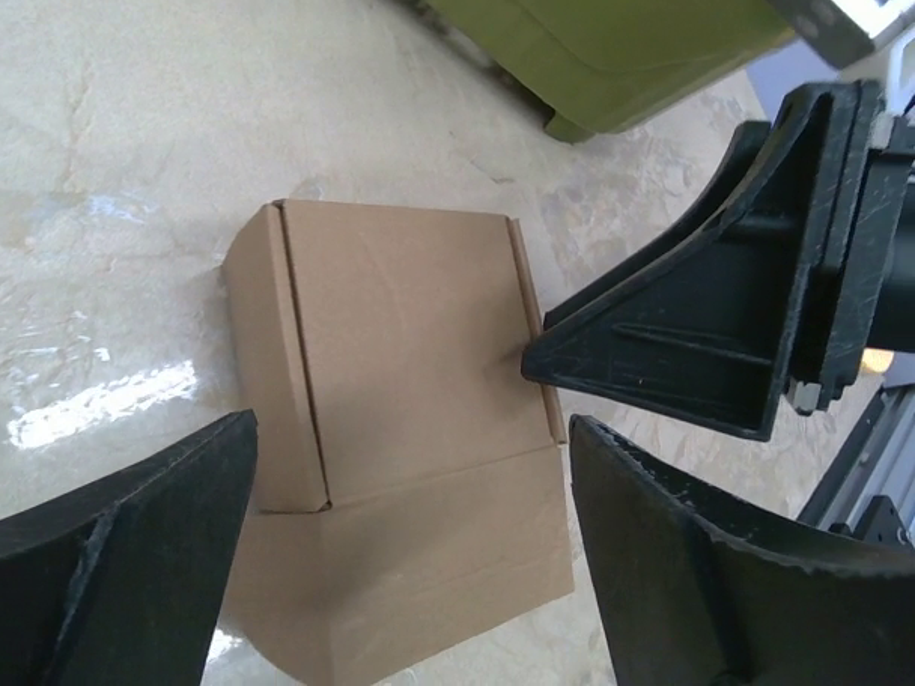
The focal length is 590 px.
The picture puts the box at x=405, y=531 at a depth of 8 inches.
